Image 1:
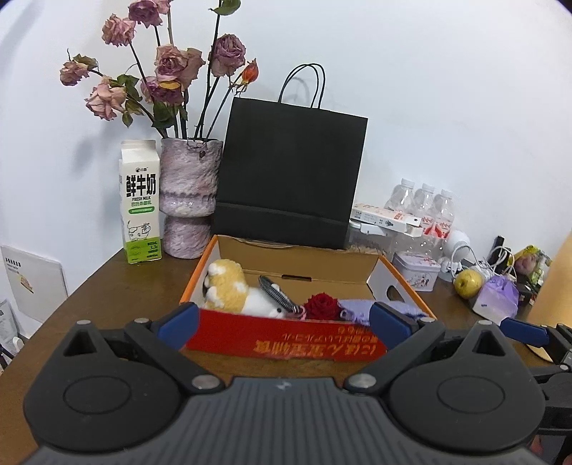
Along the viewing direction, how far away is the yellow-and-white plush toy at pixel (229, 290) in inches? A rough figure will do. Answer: roughly 13 inches
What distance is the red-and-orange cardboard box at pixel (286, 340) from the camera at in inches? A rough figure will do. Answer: roughly 12 inches
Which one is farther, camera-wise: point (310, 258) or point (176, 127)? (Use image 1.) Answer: point (310, 258)
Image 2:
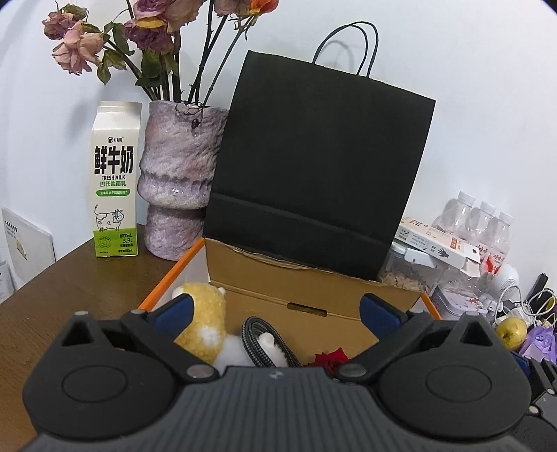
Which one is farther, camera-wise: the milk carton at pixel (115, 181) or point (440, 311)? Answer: point (440, 311)
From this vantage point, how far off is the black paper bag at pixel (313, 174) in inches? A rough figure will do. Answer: roughly 12 inches
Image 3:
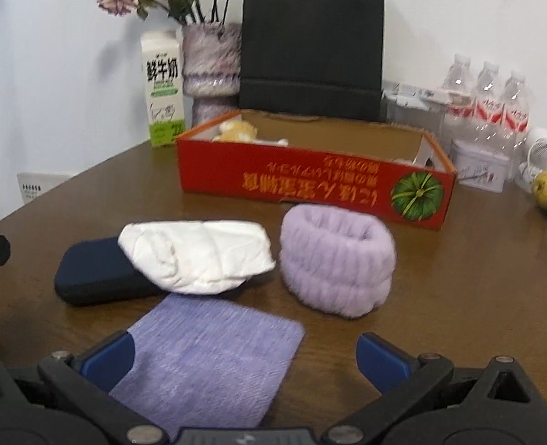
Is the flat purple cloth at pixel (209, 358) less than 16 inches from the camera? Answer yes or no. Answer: yes
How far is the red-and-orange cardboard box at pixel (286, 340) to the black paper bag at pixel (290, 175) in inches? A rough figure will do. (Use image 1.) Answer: roughly 12 inches
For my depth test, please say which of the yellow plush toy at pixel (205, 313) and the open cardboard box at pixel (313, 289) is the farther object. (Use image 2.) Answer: the open cardboard box
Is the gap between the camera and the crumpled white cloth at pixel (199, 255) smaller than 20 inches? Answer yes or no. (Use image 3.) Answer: yes
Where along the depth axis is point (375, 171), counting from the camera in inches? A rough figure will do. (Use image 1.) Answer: roughly 23 inches
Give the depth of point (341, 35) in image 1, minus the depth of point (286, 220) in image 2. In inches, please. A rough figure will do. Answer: 5 inches
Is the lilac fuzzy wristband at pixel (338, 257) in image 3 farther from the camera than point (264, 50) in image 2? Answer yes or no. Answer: no
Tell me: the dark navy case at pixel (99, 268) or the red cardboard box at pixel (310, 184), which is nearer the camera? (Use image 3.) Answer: the dark navy case
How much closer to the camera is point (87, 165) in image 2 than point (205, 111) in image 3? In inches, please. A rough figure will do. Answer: 6 inches
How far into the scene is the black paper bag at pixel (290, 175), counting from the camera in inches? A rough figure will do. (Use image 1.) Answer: roughly 19 inches
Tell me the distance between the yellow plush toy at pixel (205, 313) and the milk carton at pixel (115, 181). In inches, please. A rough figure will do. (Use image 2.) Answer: roughly 9 inches
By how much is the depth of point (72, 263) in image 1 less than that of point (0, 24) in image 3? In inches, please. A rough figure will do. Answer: 5 inches
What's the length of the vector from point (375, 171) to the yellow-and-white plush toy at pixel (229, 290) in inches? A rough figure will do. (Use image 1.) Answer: roughly 17 inches
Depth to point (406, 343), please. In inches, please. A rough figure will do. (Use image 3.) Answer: roughly 8 inches
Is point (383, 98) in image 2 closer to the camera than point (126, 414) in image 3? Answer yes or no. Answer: no
